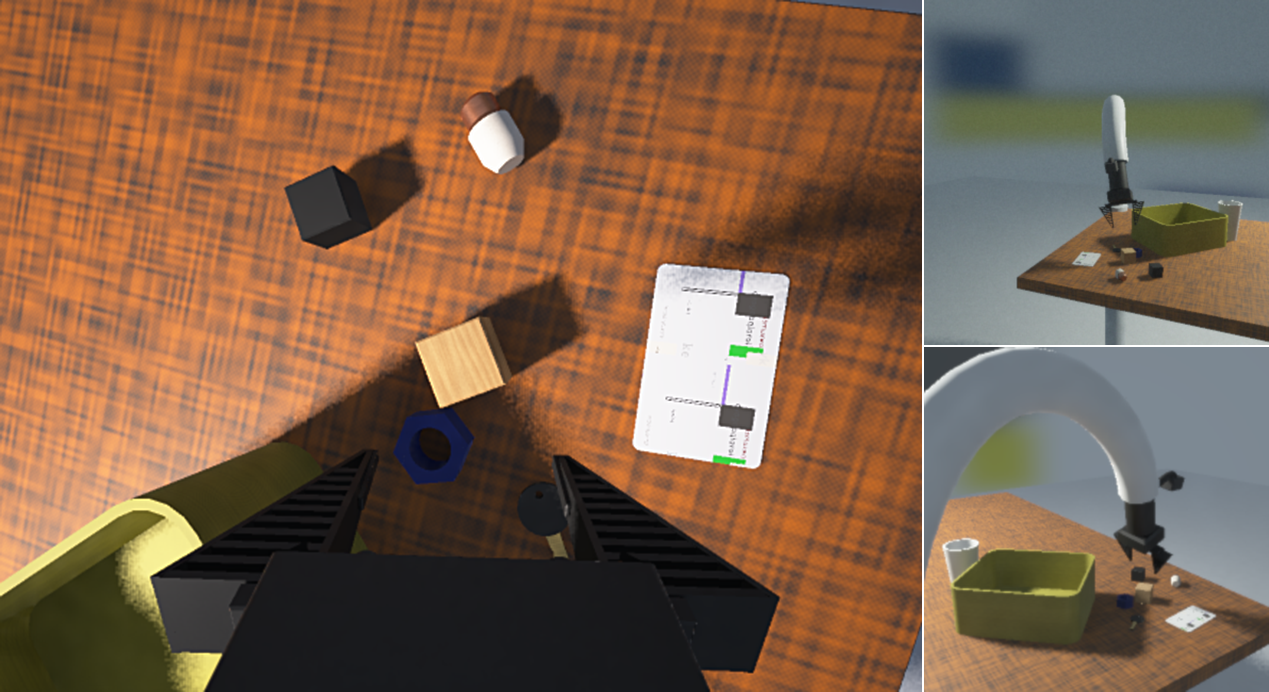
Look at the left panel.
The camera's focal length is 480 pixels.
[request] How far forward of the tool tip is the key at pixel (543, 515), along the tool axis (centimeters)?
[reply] 5.6 cm
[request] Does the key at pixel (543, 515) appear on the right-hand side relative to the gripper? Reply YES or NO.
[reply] YES
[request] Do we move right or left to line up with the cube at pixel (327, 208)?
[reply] left
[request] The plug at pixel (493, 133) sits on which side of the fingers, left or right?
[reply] right
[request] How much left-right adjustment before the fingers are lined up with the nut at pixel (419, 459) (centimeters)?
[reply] left: 2.3 cm
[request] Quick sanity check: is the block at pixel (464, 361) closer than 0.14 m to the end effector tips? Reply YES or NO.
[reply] YES
